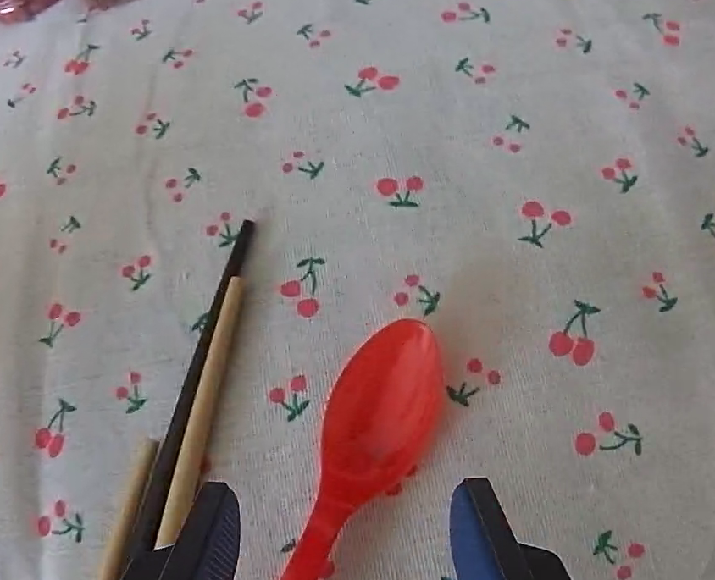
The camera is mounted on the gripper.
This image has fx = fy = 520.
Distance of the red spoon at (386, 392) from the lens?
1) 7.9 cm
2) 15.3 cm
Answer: 2) 15.3 cm
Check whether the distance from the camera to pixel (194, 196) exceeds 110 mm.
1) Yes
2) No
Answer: 1) Yes
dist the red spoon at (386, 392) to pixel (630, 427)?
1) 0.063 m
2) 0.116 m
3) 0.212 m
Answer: 1) 0.063 m
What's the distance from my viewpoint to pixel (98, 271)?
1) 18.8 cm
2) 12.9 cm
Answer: 1) 18.8 cm
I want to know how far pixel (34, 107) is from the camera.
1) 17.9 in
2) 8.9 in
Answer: 2) 8.9 in
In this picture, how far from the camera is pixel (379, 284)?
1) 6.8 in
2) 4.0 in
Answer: 1) 6.8 in
